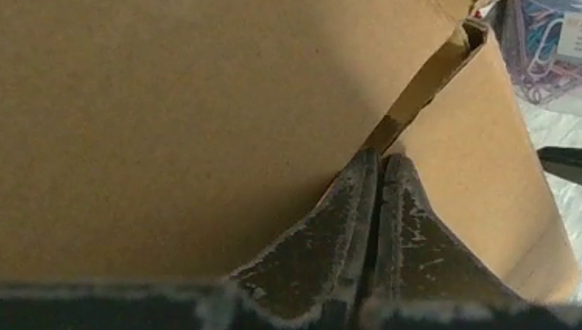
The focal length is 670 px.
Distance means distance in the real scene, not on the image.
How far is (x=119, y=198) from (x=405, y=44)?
5.6 cm

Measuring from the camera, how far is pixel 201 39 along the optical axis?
0.100m

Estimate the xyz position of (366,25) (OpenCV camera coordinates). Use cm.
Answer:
(1.3, -2.4, 11.6)

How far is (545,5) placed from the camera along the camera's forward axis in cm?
22.6

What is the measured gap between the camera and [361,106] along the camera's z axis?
12.3 cm

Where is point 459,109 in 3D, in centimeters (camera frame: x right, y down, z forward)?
(3.7, -1.2, 14.3)

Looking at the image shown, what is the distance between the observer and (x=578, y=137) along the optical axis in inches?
15.42

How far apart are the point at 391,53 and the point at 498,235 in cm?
8.8

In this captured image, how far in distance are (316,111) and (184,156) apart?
2.4cm

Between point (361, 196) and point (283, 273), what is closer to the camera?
point (283, 273)

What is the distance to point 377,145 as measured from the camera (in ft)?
0.434

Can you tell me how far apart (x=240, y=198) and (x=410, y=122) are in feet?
0.127

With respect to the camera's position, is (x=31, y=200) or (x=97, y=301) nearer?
(x=97, y=301)

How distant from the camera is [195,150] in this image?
0.107 meters

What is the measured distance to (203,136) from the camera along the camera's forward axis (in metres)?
0.107

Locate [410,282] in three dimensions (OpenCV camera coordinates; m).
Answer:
(0.014, 0.014, 0.079)

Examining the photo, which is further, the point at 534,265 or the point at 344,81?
the point at 534,265

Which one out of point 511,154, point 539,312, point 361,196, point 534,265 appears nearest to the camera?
point 539,312

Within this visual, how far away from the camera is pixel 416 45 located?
0.125m

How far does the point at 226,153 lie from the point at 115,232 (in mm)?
20

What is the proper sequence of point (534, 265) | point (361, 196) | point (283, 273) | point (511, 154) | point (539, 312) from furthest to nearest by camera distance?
point (534, 265), point (511, 154), point (361, 196), point (283, 273), point (539, 312)

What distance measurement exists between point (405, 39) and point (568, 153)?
0.125 meters

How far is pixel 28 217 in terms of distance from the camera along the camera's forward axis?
3.84 inches
